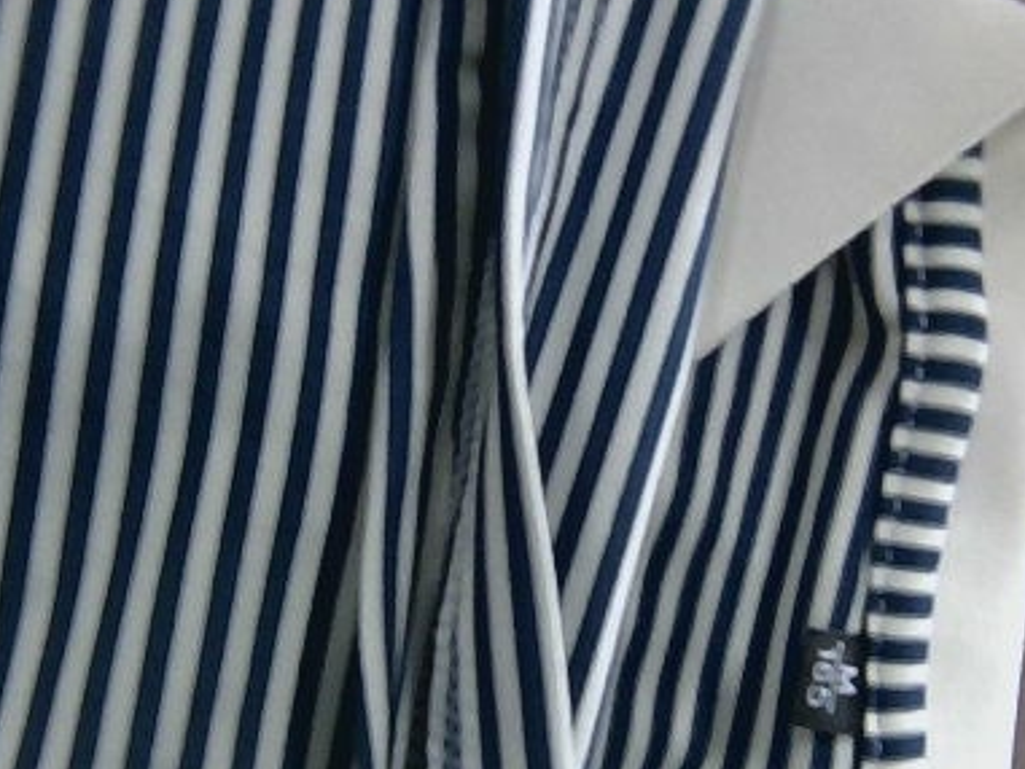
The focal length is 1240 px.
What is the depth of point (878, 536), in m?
0.174
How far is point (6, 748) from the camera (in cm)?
14.7
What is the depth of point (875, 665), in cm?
17.6
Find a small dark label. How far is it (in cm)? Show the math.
Pixel: (829, 665)
Edge pixels: (825, 729), (838, 633)
Span in pixels = √((838 - 825)² + (729 - 633)²) = 97 px
True span ≈ 1.3 cm
Distance = focal length · true span / span in pixels = 1240 · 1.3 / 97 = 16.6 cm
